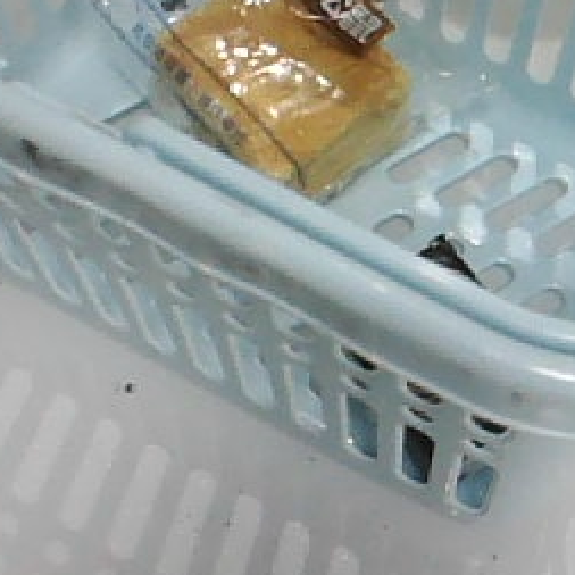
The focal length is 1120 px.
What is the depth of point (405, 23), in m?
0.449
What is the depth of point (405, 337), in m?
0.209
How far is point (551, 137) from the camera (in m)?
0.449
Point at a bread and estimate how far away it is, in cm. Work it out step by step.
Location: (303, 107)
Endpoints: (185, 15), (385, 154)
Apparent size = sqrt((385 - 185)^2 + (154 - 15)^2) = 244 px
Actual size ≈ 8.8 cm
Distance from the camera = focal length * actual size / apparent size = 1120 * 8.8 / 244 = 40.4 cm
